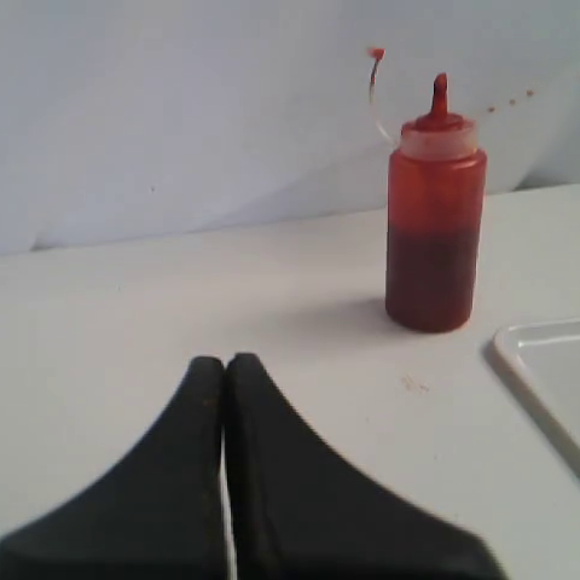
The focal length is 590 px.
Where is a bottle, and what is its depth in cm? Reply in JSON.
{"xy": [435, 222], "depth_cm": 44.9}
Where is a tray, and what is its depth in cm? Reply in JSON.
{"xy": [547, 351], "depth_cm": 45.5}
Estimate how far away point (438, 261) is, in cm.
46.4
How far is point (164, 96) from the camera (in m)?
0.620
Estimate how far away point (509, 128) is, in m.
0.696
